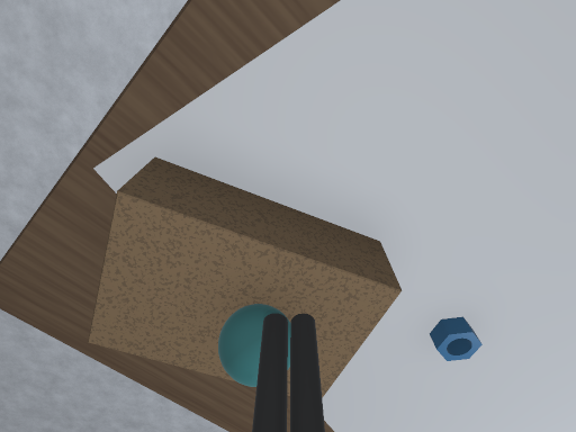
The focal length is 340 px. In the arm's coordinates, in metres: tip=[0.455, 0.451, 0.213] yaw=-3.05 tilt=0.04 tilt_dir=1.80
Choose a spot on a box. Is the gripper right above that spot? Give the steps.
Box: at (227, 263)
Where the gripper would land: (289, 168)
Gap right in the image ≈ -0.036 m
Gap up in the image ≈ -0.037 m
Image right, in the arm's axes = (cos(yaw), sin(yaw)) = (cos(-3.05), sin(-3.05)) = (-0.996, -0.091)
Image up, in the arm's axes = (-sin(yaw), cos(yaw)) = (0.091, -0.996)
Move = gap right × image right + gap up × image up = -0.036 × (-0.996, -0.091) + (-0.037) × (0.091, -0.996) = (0.032, 0.040) m
Target = tip + move = (0.455, 0.451) + (0.032, 0.040) = (0.487, 0.491) m
Length of the move = √(0.032² + 0.040²) = 0.051 m
Lined up (within 0.02 m)? 0.051 ≥ 0.02, so no
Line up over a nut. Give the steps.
Nut: at (451, 332)
Where the gripper would land: (289, 168)
Gap right in the image ≈ 0.132 m
Gap up in the image ≈ -0.135 m
Image right, in the arm's axes = (cos(yaw), sin(yaw)) = (cos(-3.05), sin(-3.05)) = (-0.996, -0.091)
Image up, in the arm's axes = (-sin(yaw), cos(yaw)) = (0.091, -0.996)
Move = gap right × image right + gap up × image up = 0.132 × (-0.996, -0.091) + (-0.135) × (0.091, -0.996) = (-0.144, 0.122) m
Target = tip + move = (0.455, 0.451) + (-0.144, 0.122) = (0.311, 0.573) m
Length of the move = √((-0.144)² + 0.122²) = 0.189 m
Lined up to begin with (within 0.02 m)? 0.189 ≥ 0.02, so no
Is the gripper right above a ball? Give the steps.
Ball: at (245, 342)
Where the gripper would land: (289, 168)
Gap right in the image ≈ -0.023 m
Gap up in the image ≈ -0.059 m
Image right, in the arm's axes = (cos(yaw), sin(yaw)) = (cos(-3.05), sin(-3.05)) = (-0.996, -0.091)
Image up, in the arm's axes = (-sin(yaw), cos(yaw)) = (0.091, -0.996)
Move = gap right × image right + gap up × image up = -0.023 × (-0.996, -0.091) + (-0.059) × (0.091, -0.996) = (0.018, 0.061) m
Target = tip + move = (0.455, 0.451) + (0.018, 0.061) = (0.473, 0.512) m
Length of the move = √(0.018² + 0.061²) = 0.064 m
Lined up (within 0.02 m)? 0.064 ≥ 0.02, so no
